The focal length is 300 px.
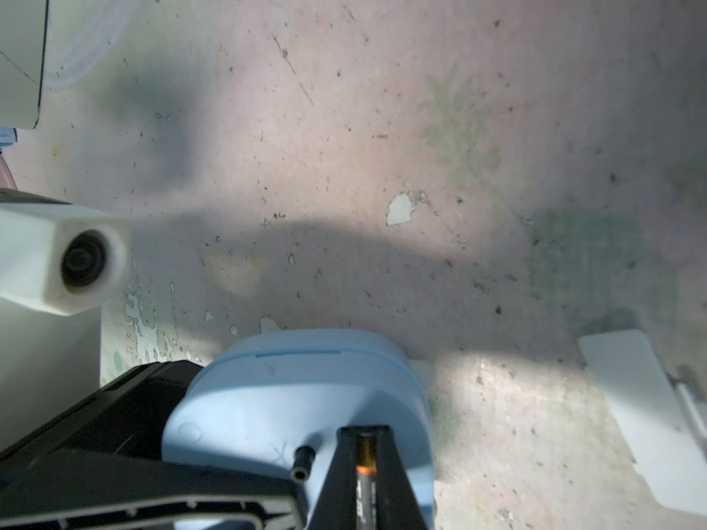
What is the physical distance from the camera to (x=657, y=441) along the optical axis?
88 millimetres

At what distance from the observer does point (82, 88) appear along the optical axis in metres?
0.199

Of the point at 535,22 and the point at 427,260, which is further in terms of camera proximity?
the point at 427,260

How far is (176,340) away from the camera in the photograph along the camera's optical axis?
221mm

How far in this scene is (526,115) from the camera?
0.086m

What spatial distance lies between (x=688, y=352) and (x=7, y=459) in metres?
0.206

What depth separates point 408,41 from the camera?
97mm

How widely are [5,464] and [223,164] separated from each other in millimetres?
127

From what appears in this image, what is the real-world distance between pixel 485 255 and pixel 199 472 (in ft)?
0.374

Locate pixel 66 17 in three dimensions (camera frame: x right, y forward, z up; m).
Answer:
(-0.173, 0.187, 0.138)

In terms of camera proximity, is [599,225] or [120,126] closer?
[599,225]

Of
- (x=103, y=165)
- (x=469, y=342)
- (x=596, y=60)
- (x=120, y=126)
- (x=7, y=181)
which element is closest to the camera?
(x=596, y=60)

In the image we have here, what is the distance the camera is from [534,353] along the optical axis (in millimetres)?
100

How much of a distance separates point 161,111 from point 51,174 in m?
0.174

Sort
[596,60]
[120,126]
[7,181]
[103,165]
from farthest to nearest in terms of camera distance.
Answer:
1. [7,181]
2. [103,165]
3. [120,126]
4. [596,60]

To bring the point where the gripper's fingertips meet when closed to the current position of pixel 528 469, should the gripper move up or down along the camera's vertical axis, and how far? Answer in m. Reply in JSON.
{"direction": "down", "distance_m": 0.019}

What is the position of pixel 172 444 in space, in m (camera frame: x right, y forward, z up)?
(-0.058, 0.094, -0.053)

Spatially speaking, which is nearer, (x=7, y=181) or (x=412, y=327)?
(x=412, y=327)

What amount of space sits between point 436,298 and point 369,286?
0.029 meters

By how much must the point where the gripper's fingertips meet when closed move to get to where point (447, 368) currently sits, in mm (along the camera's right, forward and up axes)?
(35, 24, 15)

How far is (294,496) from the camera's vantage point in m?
0.091

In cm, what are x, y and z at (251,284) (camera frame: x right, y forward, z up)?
(-5.5, 16.4, -1.0)

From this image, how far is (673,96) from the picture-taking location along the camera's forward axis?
71mm

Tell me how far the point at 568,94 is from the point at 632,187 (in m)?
0.029

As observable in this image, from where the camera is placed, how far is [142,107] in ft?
0.567

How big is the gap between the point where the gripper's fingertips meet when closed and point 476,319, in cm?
5.7

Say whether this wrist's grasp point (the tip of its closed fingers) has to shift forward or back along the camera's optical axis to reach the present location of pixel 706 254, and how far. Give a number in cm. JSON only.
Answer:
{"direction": "back", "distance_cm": 2.0}
